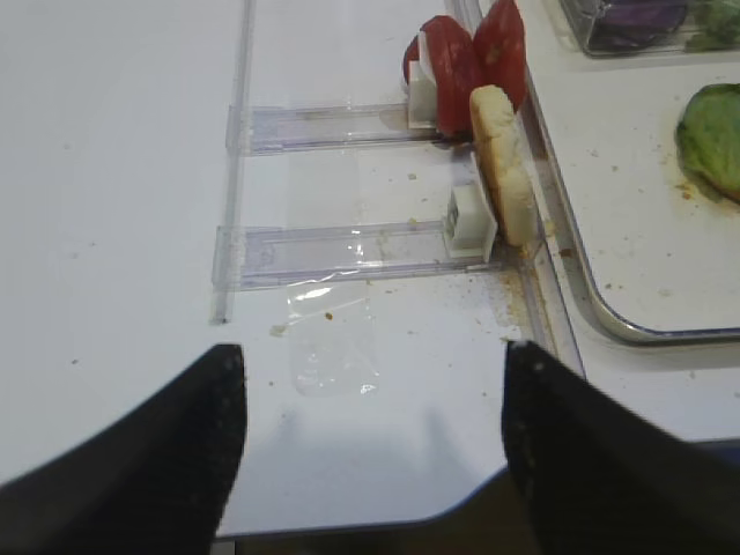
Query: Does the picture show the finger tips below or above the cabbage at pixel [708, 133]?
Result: below
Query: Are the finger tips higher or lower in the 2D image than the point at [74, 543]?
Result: higher
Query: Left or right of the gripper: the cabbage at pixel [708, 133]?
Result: right
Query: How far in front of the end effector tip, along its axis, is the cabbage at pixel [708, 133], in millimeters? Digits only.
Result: 213
